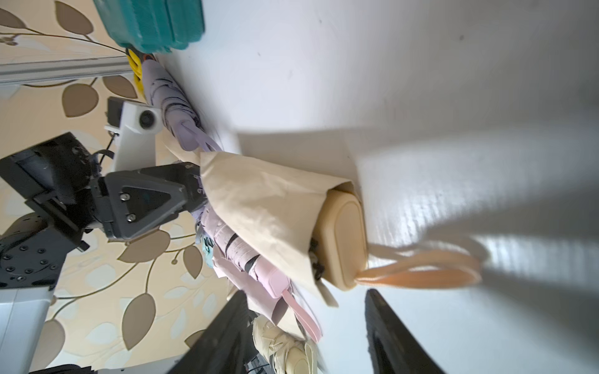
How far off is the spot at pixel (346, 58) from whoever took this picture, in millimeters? Somewhere near 84 mm.
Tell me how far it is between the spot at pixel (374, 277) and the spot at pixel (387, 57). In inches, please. Looks like 3.6 in.
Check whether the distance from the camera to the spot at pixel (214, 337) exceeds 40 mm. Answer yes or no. yes
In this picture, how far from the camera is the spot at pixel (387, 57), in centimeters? Approximately 7.2 cm.
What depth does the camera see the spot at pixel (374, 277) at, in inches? Close to 4.1 in.
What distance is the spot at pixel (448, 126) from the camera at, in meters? Maybe 0.067 m.
